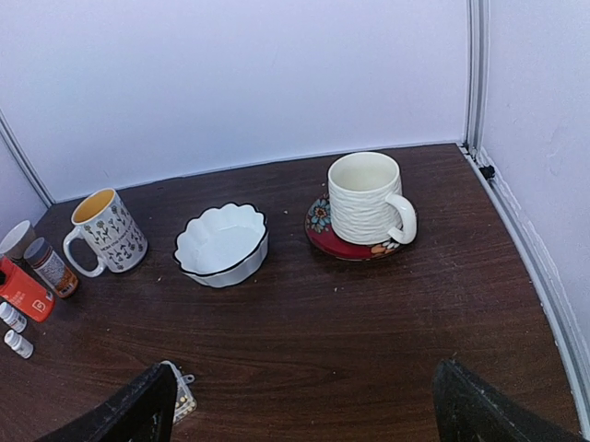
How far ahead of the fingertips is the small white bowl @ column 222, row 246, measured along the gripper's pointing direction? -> 0.334 meters
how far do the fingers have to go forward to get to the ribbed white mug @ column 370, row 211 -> 0.275 meters
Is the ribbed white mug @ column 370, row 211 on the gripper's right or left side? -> right
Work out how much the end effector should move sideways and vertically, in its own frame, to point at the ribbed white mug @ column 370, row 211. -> 0.081 meters to the right; 0.051 meters down
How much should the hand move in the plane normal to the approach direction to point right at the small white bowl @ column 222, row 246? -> 0.116 meters to the left; 0.131 meters down
